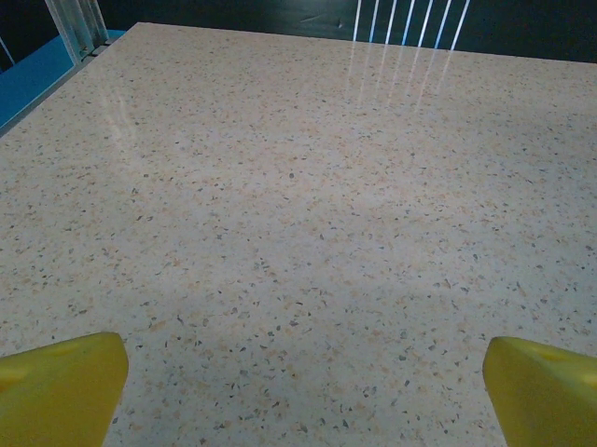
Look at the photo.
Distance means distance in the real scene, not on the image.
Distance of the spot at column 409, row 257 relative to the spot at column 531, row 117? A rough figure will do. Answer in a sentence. A straight line from the spot at column 531, row 117 to the spot at column 409, row 257 would be 21 cm long.
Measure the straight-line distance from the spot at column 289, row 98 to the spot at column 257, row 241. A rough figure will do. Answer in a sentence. The Euclidean distance from the spot at column 289, row 98 to the spot at column 257, row 241 measures 17 cm.
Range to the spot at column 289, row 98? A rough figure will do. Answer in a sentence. The spot at column 289, row 98 has a depth from the camera of 32 cm.
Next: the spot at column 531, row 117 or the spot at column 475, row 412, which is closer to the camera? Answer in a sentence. Of the spot at column 531, row 117 and the spot at column 475, row 412, the shallower in depth is the spot at column 475, row 412.
